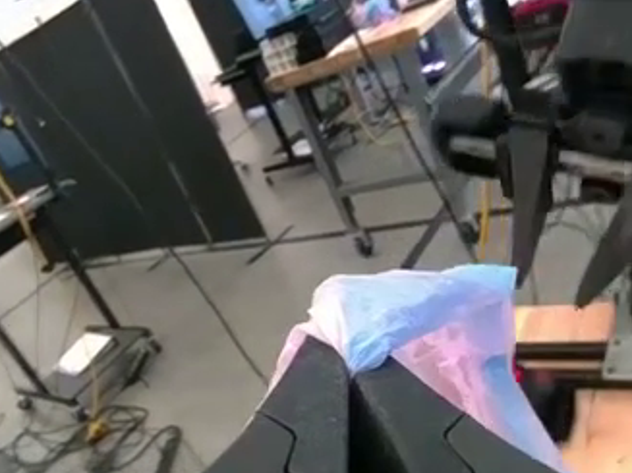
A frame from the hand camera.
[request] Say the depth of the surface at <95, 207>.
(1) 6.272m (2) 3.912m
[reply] 2
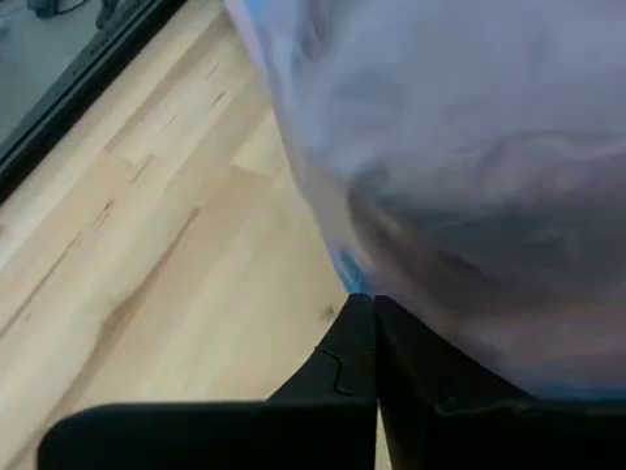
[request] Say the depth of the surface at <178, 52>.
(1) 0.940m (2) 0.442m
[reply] 2
